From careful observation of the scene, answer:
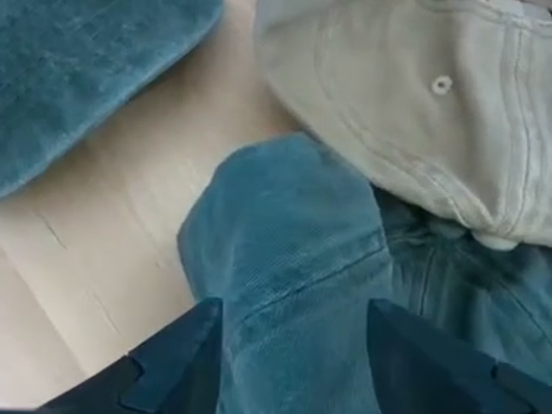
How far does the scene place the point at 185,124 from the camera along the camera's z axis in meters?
0.189

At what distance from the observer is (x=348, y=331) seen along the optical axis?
0.129 metres

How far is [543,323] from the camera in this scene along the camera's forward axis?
6.54 inches

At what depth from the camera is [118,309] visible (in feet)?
0.552

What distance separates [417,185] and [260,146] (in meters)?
0.065

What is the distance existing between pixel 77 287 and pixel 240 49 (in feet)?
0.380

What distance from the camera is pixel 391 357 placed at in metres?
0.084

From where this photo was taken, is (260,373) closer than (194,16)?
Yes

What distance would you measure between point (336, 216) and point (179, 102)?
0.090 meters

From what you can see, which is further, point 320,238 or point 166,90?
point 166,90

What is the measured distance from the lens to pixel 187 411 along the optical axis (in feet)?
0.224

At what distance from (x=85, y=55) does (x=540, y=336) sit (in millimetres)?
177

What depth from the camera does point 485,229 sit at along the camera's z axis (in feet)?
0.567

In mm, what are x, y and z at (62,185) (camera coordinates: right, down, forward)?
(-81, -8, 175)

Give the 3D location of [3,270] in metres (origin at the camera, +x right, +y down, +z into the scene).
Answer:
(-0.098, 0.023, 0.164)

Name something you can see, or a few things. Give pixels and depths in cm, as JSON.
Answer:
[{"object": "khaki cap", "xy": [477, 96], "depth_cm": 19.2}, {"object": "teal cap", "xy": [289, 272], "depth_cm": 12.7}]

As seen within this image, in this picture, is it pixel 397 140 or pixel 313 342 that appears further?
pixel 397 140

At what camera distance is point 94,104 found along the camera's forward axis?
147 millimetres
